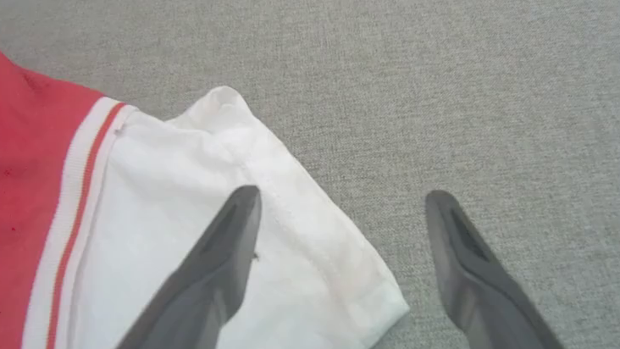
Operator: Tell me the distance from the camera to the spot at pixel <416, 102>. (Unit: mm)
Robot: 177 millimetres
Operator: Tell me the distance from the camera to the spot at pixel <119, 86>. (Unit: mm)
Robot: 208 millimetres
Operator: Tell me the distance from the camera to the spot at pixel <312, 249>. (Unit: mm)
Robot: 145 millimetres
Operator: Tell me the distance from the camera to the spot at pixel <176, 188>. (Unit: mm)
Robot: 162 millimetres
Operator: Tell me the distance from the camera to the spot at pixel <362, 166>. (Unit: mm)
Robot: 164 millimetres
